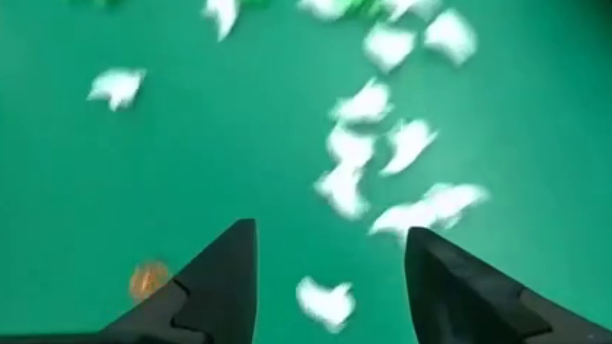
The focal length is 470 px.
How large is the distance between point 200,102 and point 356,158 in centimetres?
10.9

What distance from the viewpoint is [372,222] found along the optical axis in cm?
29.0

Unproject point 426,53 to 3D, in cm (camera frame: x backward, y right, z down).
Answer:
(-30.1, 7.5, -7.5)

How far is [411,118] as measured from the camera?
0.971 feet

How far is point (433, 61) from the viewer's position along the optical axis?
0.300 m

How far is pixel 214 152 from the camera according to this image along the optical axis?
306 mm

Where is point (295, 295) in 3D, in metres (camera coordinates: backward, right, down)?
(-0.288, -0.007, 0.074)

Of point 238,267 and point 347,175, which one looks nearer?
point 238,267

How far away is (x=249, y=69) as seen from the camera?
1.026ft

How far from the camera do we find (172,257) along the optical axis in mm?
299

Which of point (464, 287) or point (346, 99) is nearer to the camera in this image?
point (464, 287)

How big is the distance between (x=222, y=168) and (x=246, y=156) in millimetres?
18

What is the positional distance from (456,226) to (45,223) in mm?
265

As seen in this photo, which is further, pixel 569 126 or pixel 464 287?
pixel 569 126

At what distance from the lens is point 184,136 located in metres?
0.310

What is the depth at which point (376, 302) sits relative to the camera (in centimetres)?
28.2

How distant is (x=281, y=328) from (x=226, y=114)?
0.457ft

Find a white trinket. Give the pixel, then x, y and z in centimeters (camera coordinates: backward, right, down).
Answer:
(325,302), at (-28.5, 1.1, 7.8)
